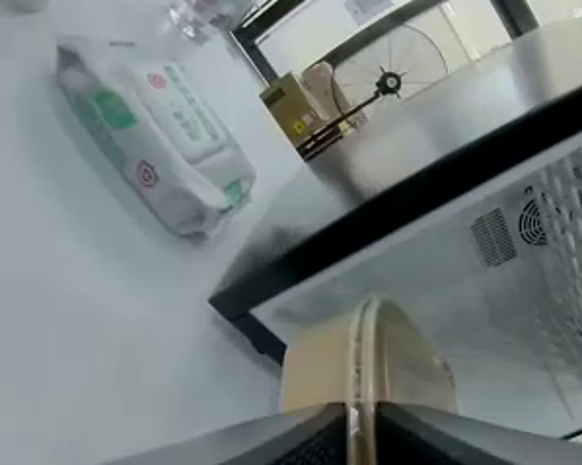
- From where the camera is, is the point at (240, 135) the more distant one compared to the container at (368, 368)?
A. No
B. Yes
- B.
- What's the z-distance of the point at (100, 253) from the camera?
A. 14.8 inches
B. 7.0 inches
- B.
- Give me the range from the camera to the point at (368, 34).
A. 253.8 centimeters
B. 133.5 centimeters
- A.
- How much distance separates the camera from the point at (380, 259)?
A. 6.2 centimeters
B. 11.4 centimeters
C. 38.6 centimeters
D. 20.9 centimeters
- C.
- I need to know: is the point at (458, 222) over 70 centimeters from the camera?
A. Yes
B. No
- B.
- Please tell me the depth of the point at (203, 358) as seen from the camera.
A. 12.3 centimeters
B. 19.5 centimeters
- B.
